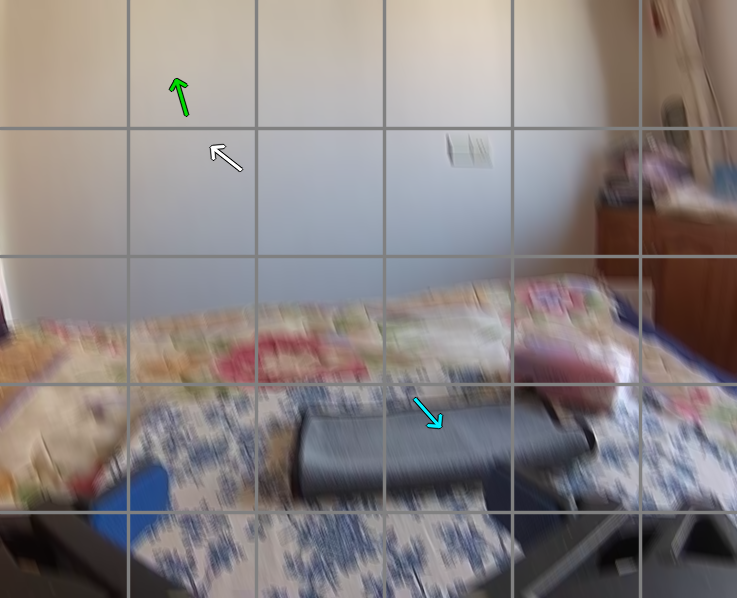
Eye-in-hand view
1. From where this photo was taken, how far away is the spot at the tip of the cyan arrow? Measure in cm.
53.3 cm from the camera.
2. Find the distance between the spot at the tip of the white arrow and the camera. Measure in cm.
I'd say 171.0 cm.
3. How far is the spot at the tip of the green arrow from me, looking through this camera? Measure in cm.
Roughly 163.4 cm.
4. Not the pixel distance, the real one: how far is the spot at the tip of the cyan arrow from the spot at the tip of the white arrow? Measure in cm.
It comes to 152.3 cm.
